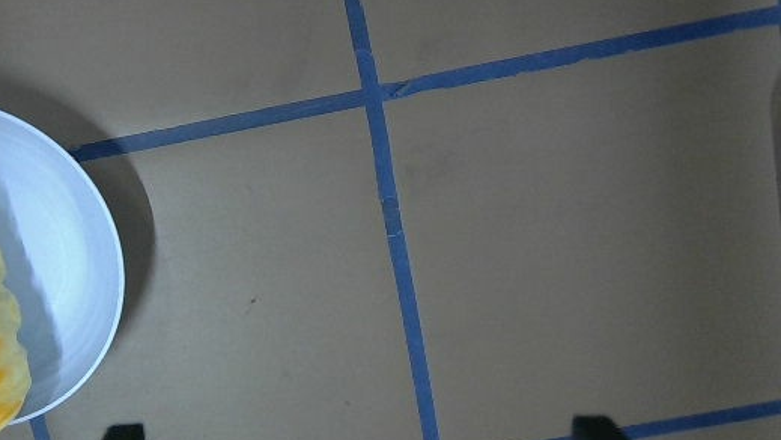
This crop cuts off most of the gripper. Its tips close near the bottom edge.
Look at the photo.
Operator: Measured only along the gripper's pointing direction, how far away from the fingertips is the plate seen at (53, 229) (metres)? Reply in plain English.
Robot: Around 0.265 meters to go.
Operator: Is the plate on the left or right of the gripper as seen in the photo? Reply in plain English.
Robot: Hmm, left.
